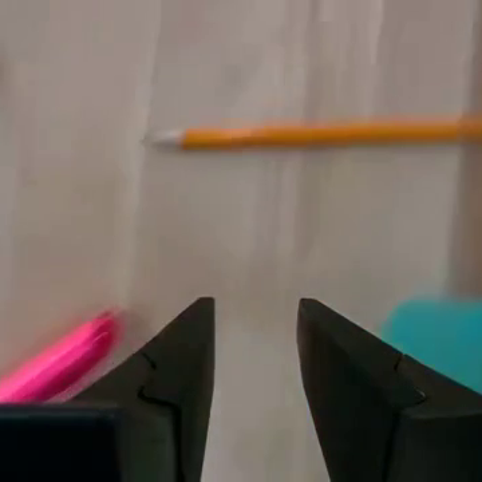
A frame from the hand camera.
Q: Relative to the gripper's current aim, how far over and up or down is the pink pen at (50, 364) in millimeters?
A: 72 to the left / 38 down
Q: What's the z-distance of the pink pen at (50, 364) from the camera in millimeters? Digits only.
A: 155
